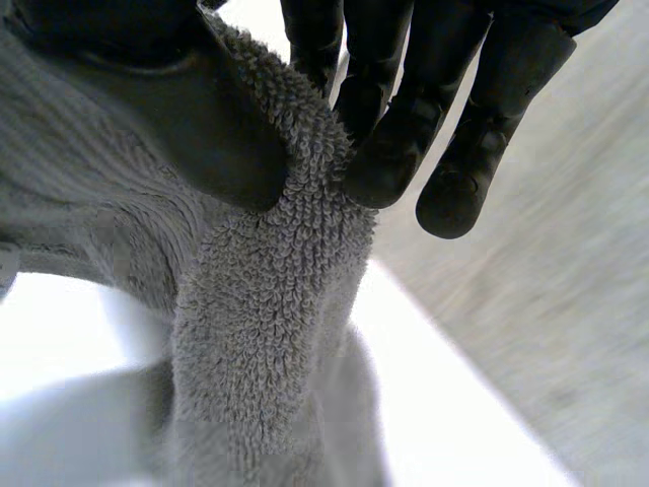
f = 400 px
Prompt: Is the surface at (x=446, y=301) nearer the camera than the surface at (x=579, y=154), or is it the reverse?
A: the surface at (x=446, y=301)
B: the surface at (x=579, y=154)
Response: B

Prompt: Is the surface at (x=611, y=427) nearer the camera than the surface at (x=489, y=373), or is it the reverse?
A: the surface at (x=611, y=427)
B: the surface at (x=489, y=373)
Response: A

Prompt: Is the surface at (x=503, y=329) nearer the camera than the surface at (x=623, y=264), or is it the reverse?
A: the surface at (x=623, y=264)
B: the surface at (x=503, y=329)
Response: A

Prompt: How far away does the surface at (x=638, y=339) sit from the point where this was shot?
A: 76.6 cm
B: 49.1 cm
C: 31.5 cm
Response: B

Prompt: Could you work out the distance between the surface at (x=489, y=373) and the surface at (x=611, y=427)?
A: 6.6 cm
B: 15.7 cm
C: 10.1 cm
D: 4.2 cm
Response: B

